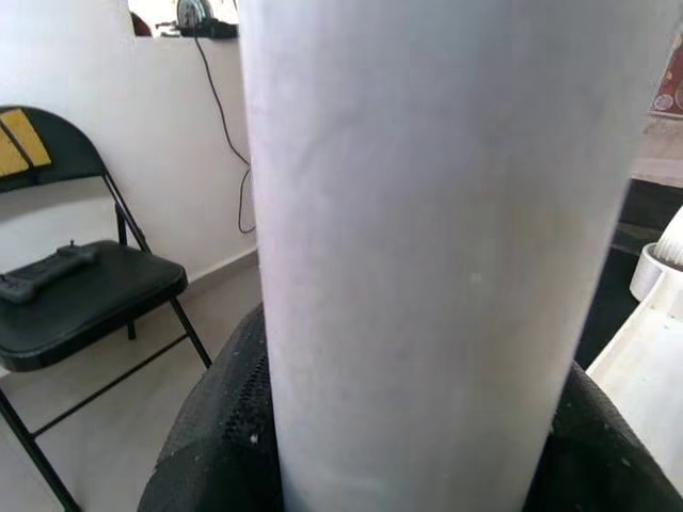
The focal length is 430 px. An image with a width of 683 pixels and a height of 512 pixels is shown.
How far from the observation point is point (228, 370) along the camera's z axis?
0.07m

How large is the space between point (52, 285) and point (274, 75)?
102.8cm

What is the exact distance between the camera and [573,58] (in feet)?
0.15

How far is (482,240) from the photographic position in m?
0.05

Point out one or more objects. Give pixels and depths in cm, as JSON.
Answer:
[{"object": "black folding chair", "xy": [86, 288], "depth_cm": 87.7}]

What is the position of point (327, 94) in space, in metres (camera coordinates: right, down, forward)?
(-0.002, -0.019, 0.050)

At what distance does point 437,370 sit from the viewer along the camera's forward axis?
59mm

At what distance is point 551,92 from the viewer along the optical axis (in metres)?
0.05

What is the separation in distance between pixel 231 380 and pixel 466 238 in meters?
0.04

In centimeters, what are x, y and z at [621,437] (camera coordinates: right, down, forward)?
(3.9, 2.6, 6.2)

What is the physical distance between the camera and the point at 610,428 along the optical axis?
0.206 ft

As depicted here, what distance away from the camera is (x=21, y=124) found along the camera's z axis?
91.2 centimetres

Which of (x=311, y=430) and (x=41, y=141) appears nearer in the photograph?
(x=311, y=430)

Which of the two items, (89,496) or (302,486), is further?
(89,496)

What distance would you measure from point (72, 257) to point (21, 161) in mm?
229

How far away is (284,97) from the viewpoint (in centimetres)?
5.2

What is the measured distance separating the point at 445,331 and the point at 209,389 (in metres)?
0.04

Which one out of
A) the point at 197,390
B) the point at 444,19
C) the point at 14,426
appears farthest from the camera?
the point at 14,426
